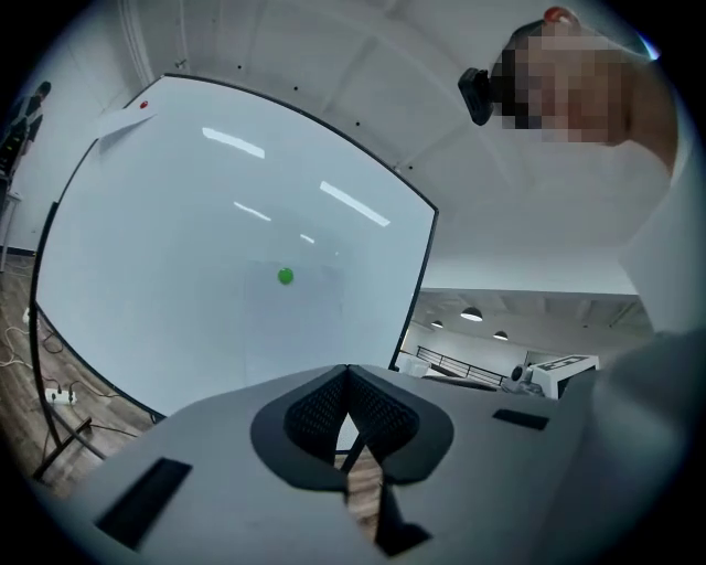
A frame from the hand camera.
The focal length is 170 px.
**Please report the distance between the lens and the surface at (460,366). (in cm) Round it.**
about 524 cm

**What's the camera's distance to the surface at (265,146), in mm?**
about 311 mm

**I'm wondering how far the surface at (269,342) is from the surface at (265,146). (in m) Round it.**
about 0.46 m

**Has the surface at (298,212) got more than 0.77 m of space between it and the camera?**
no

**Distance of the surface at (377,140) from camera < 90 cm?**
no

